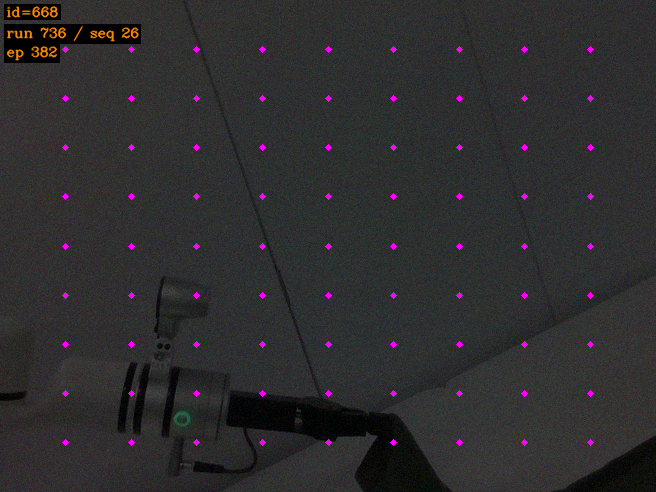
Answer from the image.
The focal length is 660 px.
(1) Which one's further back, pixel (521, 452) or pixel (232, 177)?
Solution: Pixel (232, 177).
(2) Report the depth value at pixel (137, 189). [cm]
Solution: ~80.4 centimetres.
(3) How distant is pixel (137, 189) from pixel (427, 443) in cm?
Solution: ~44.9 centimetres.
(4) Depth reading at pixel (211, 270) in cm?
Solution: ~83.7 centimetres.
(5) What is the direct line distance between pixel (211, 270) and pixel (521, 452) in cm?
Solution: ~41.8 centimetres.
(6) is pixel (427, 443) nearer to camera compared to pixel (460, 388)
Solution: Yep.
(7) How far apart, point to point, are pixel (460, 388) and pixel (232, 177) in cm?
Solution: ~40.5 centimetres.
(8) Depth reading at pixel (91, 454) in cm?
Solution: ~79.3 centimetres.
